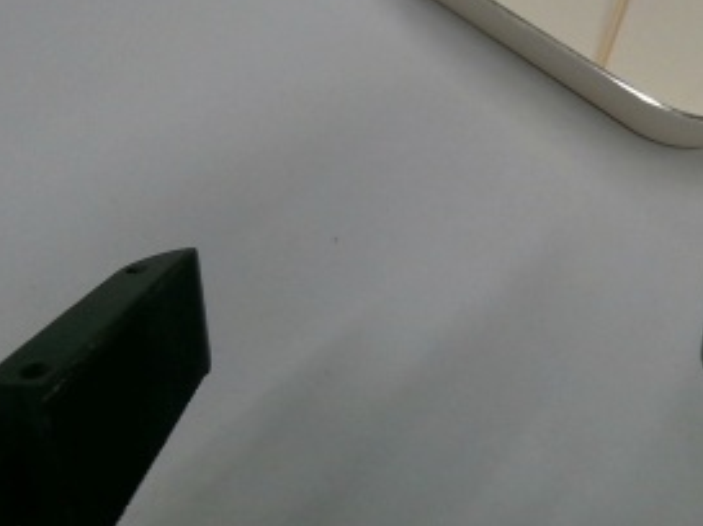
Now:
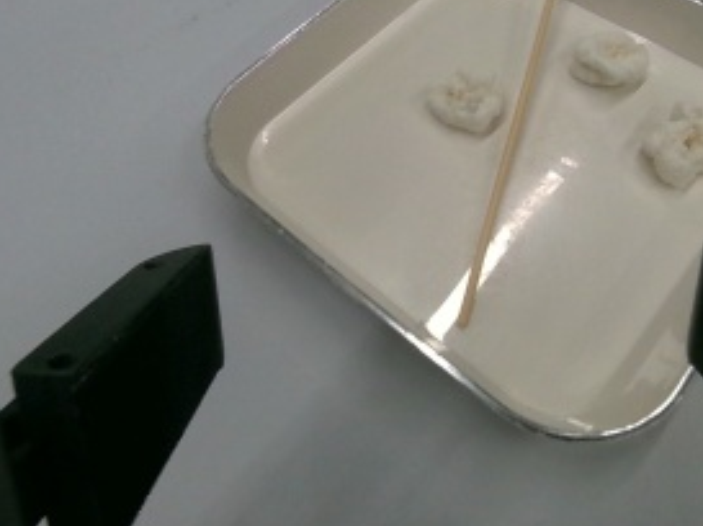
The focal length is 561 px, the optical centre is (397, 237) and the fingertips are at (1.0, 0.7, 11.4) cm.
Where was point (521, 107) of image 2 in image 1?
out of view
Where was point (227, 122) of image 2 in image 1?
out of view
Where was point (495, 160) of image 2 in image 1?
out of view
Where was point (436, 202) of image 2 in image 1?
[572, 1]
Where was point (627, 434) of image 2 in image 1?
out of view
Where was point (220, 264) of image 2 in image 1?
[392, 36]
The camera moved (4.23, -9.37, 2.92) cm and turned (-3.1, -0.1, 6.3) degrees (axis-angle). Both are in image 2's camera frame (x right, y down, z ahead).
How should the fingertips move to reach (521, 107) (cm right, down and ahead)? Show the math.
Same point in image 1: out of view, so can't triangulate
Estimated depth ≈ 18.5 cm
Right of the camera = (x − centre x) × depth / focal length = (521 − 397) × 18.5 / 561 = 4.1 cm
Down from the camera = (y − centre y) × depth / focal length = (107 − 237) × 18.5 / 561 = -4.3 cm
Offset = (right, down, depth) − fingertips = (4.1, -4.3, 18.5) − (1.0, 0.7, 11.4) = (3.1, -5.0, 7.1) cm
Between the fingers? no
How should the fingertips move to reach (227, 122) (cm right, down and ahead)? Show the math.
Same point in image 1: out of view, so can't triangulate
Estimated depth ≈ 17.1 cm
Right of the camera = (x − centre x) × depth / focal length = (227 − 397) × 17.1 / 561 = -5.2 cm
Down from the camera = (y − centre y) × depth / focal length = (122 − 237) × 17.1 / 561 = -3.5 cm
Offset = (right, down, depth) − fingertips = (-5.2, -3.5, 17.1) − (1.0, 0.7, 11.4) = (-6.2, -4.2, 5.7) cm
Between the fingers? no
